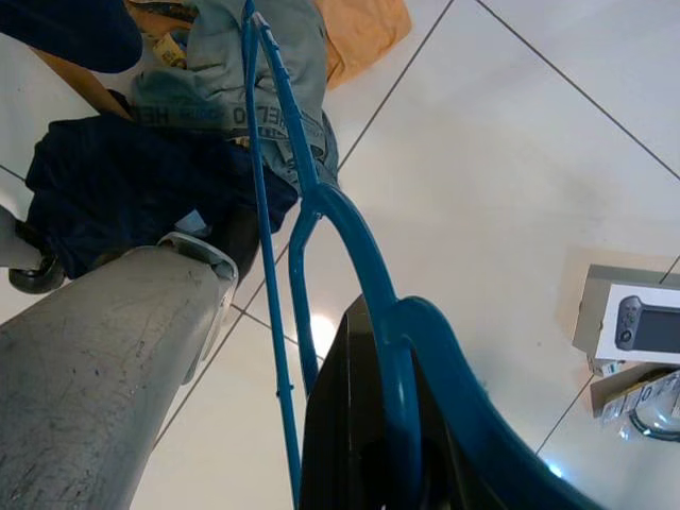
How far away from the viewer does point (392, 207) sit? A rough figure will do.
0.66 meters.
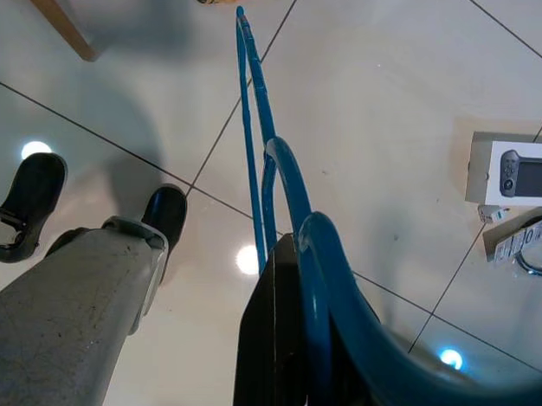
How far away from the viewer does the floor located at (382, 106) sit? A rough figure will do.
0.68 meters.
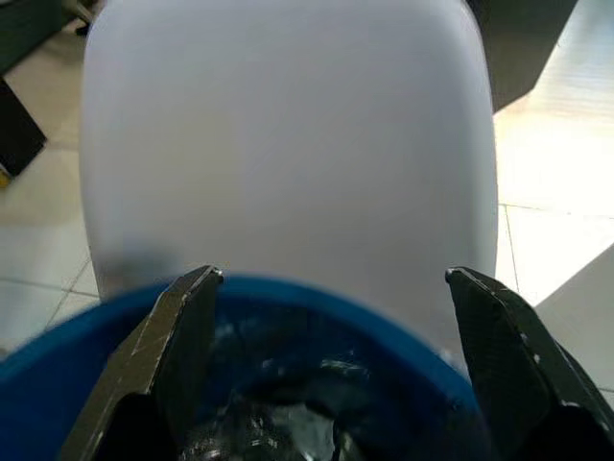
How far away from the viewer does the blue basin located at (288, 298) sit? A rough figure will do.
0.22 meters.
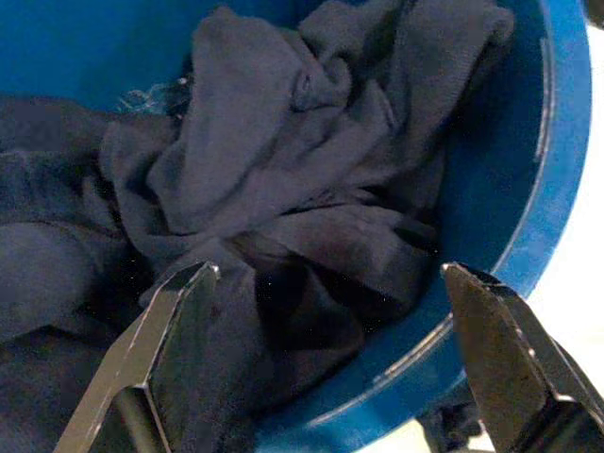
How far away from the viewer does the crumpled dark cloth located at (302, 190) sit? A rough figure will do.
0.17 meters.
